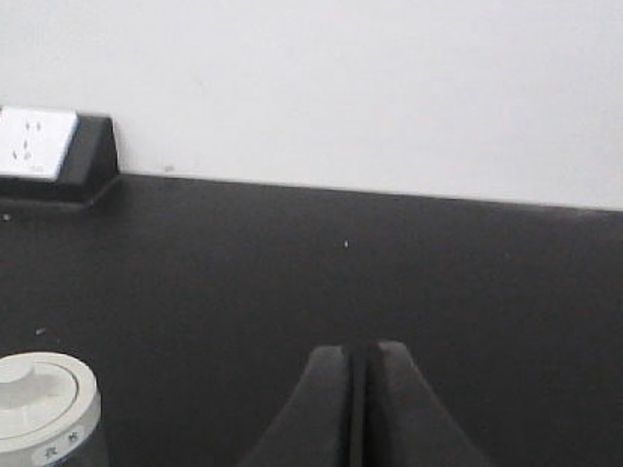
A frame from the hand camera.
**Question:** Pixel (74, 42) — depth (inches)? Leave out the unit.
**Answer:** 31.9

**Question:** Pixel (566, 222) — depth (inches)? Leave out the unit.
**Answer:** 30.5

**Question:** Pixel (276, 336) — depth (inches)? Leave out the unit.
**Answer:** 23.3

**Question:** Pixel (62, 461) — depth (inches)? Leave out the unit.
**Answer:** 15.6

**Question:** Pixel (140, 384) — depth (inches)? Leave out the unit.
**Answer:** 21.4

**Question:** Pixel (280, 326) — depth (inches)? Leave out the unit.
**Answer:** 23.8

